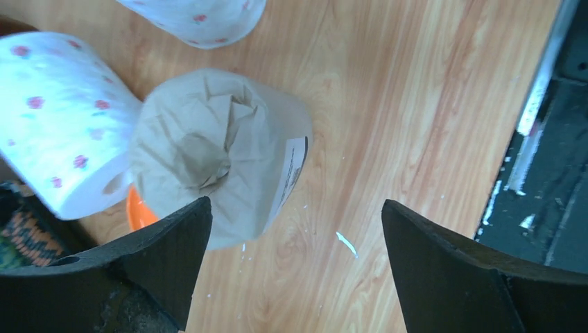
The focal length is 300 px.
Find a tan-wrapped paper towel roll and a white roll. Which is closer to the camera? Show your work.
Tan-wrapped paper towel roll: pixel (221, 141), depth ≈ 17.8 cm
White roll: pixel (70, 105), depth ≈ 21.0 cm
Depths: 17.8 < 21.0
Answer: tan-wrapped paper towel roll
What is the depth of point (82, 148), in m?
0.207
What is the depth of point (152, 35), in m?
0.294
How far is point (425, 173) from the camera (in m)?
0.278
